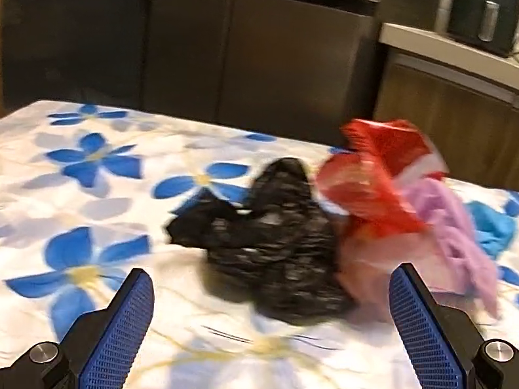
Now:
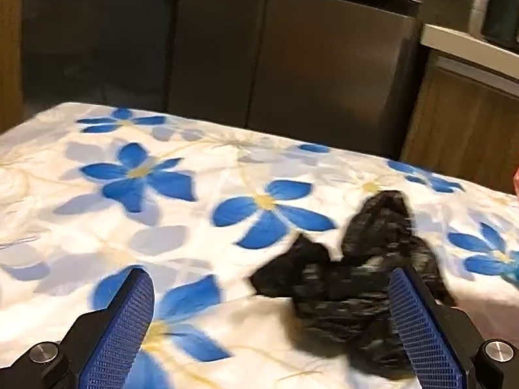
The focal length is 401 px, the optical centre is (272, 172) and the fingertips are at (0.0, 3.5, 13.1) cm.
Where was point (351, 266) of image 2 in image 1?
[250, 219]
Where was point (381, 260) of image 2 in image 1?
[277, 216]
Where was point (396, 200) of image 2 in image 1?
[293, 164]
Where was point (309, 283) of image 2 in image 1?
[216, 233]
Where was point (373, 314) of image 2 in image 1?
[270, 262]
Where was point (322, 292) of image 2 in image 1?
[226, 241]
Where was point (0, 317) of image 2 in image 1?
out of view
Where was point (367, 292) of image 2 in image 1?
[263, 243]
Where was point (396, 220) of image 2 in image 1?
[292, 182]
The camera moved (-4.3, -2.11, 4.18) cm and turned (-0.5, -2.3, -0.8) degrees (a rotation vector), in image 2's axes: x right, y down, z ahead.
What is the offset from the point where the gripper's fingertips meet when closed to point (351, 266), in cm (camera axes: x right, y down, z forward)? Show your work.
Match in image 1: (250, 219)
Lens distortion: small
With the camera's turn undone = (250, 219) rotated by (0.5, 2.3, 0.8) degrees = (266, 215)
Shift in x = 266 − 351 = -85 px
Pixels from centre = 266 − 272 = -6 px
Depth = (focal length × move right − pixels from centre × move ahead) ÷ shift = (401 × (-4.3) − (-6) × 4.18) ÷ (-85) = (-1724.3 − (-25.08)) ÷ (-85) = -1699.22 ÷ (-85) = 20.0 cm
Right of the camera ≈ 4.0 cm
Down from the camera ≈ 4.8 cm
Offset = (right, down, depth) − fingertips = (4.0, 4.8, 20.0) − (0.0, 3.5, 13.1) = (4.0, 1.3, 6.9) cm
Between the fingers? no
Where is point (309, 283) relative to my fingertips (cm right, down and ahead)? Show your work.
Match in image 1: (216, 233)
Lens distortion: small
With the camera's turn undone = (216, 233) rotated by (0.5, 2.3, 0.8) degrees = (232, 228)
Shift in x = 232 − 309 = -77 px
Pixels from centre = 232 − 272 = -40 px
Depth = (focal length × move right − pixels from centre × move ahead) ÷ shift = (401 × (-4.3) − (-40) × 4.18) ÷ (-77) = (-1724.3 − (-167.2)) ÷ (-77) = -1557.1 ÷ (-77) = 20.2 cm
Right of the camera = (x − centre x) × depth ÷ focal length = (309 − 272) × 20.2 ÷ 401 = 1.9 cm
Down from the camera = (y − centre y) × depth ÷ focal length = (283 − 172) × 20.2 ÷ 401 = 5.6 cm
Offset = (right, down, depth) − fingertips = (1.9, 5.6, 20.2) − (0.0, 3.5, 13.1) = (1.9, 2.1, 7.1) cm
Between the fingers? no
